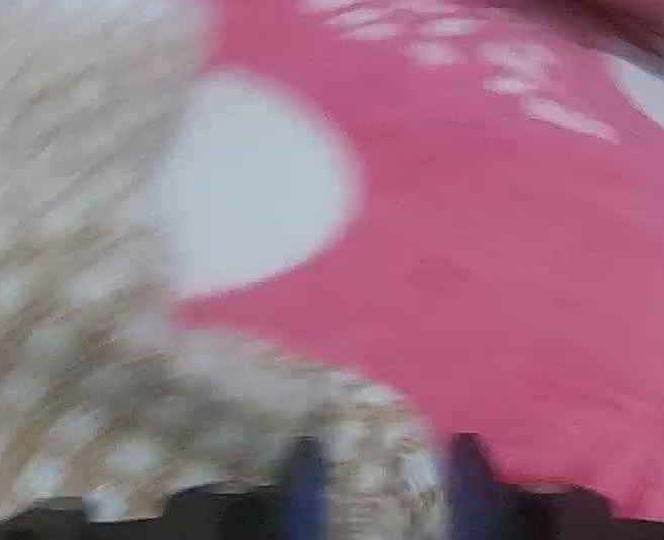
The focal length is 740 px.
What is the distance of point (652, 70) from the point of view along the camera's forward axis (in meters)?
0.338

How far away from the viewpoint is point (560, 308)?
0.627ft

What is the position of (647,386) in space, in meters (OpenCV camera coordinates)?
(0.083, 0.030, 0.184)

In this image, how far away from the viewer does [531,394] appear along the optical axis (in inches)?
6.57

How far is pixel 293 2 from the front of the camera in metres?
0.245

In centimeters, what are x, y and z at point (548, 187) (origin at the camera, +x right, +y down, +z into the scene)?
(6.7, -2.6, 22.6)

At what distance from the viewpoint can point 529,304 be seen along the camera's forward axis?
187 millimetres

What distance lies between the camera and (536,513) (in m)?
0.092

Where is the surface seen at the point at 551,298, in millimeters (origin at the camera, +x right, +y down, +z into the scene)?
(57, 7, 192)

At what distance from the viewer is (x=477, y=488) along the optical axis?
0.102m

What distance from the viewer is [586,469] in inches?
6.24

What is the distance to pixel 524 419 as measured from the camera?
0.529 ft

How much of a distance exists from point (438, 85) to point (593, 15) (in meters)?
0.169
